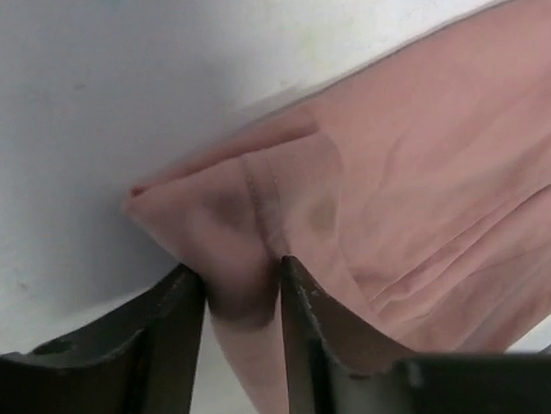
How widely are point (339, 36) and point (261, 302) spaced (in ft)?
0.284

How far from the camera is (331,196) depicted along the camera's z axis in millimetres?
152

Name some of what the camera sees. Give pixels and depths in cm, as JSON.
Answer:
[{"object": "pink cloth", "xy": [447, 184], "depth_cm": 18.5}]

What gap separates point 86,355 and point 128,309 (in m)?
0.027

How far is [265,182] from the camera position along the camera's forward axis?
0.136 metres

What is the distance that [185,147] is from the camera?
12.8 centimetres

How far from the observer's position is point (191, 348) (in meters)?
0.129

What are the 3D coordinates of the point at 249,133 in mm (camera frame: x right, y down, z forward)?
(-8, -22, 134)

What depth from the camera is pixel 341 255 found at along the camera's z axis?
17.5cm

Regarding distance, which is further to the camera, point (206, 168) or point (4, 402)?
point (206, 168)

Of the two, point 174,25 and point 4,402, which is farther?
point 174,25

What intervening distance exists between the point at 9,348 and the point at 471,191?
0.598 feet

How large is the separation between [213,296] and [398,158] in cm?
8.1

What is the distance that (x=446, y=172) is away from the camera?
0.591ft

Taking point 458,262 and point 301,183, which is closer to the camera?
point 301,183

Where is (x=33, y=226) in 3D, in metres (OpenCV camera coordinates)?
(-0.064, 0.005, 0.117)

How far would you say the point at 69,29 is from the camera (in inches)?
3.90

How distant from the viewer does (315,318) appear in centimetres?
9.1
